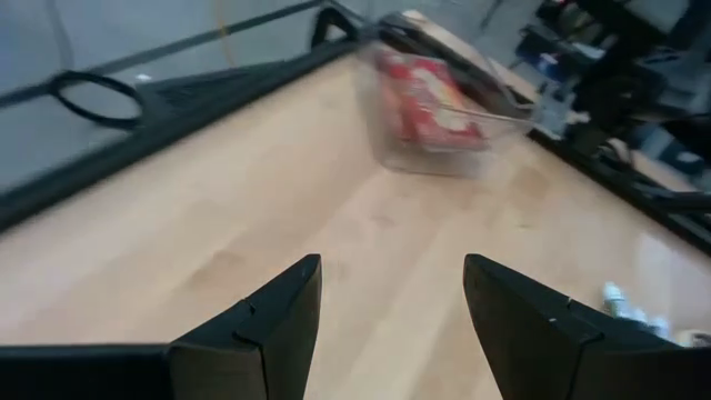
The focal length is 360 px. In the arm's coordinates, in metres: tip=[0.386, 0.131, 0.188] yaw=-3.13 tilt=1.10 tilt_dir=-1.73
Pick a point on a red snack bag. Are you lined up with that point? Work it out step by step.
Red snack bag: pixel (418, 87)
Going straight down, the gripper lands: below the picture
Error right in the picture ~ 0.108 m
Error up in the picture ~ 0.354 m
Picture right, in the arm's axes = (cos(yaw), sin(yaw)) = (cos(-3.13), sin(-3.13)) = (-1.000, -0.012)
Picture up, in the arm's axes = (-sin(yaw), cos(yaw)) = (0.012, -1.000)
Move = error right * picture right + error up * picture up = 0.108 * (-1.000, -0.012) + 0.354 * (0.012, -1.000) = (-0.104, -0.355) m
New position = tip + move = (0.386, 0.131) + (-0.104, -0.355) = (0.282, -0.224) m
Length of the move = sqrt((-0.104)**2 + (-0.355)**2) = 0.370 m
Lined up (within 0.02 m)? 0.370 >= 0.02, so no
